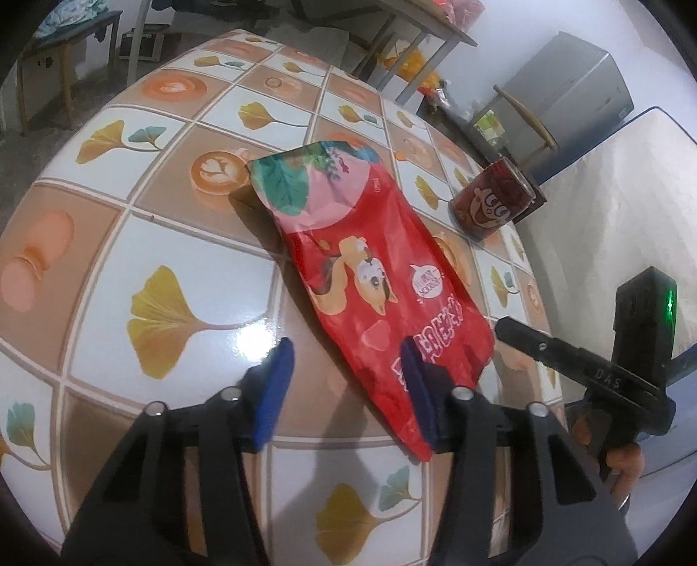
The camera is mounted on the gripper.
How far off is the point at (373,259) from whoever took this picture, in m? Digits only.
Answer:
0.173
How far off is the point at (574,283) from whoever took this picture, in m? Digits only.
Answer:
1.139
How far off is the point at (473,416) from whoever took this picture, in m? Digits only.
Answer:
0.065
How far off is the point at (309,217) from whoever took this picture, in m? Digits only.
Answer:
0.149
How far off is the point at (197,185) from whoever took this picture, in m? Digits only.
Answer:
0.140
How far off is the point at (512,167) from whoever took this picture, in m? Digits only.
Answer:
0.233
